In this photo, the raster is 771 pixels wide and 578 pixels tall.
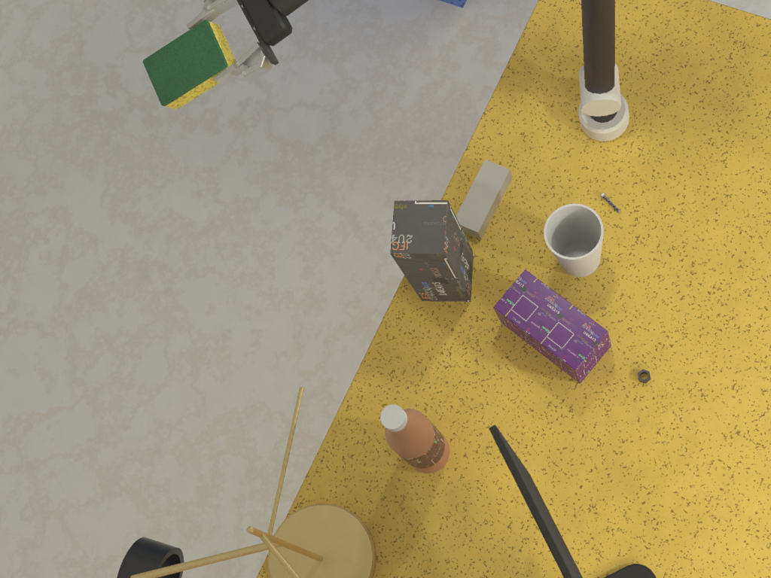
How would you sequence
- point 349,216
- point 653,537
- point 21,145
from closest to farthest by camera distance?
point 653,537, point 349,216, point 21,145

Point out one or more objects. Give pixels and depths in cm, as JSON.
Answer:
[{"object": "cup", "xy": [575, 238], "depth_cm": 186.1}, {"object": "box", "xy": [432, 250], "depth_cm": 168.9}]

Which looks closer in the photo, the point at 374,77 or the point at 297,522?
the point at 297,522

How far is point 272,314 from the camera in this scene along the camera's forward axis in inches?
107.07

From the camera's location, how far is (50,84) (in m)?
3.004

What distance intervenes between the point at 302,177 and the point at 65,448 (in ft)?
2.423

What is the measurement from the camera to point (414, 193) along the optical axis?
8.958 feet

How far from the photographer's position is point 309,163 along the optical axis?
2803 mm

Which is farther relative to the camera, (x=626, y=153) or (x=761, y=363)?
(x=626, y=153)

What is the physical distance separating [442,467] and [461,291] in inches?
9.51

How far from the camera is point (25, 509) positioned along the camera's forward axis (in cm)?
271.1

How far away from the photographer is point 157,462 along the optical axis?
2.678 meters

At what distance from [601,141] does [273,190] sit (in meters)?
1.045

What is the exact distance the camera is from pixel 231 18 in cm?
295.1

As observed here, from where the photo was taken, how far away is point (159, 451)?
2.685 metres

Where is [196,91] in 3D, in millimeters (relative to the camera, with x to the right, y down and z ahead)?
(-242, -253, 1709)

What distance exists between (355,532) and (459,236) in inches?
16.65

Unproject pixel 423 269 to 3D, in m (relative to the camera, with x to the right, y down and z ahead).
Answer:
(0.050, -0.026, 1.752)
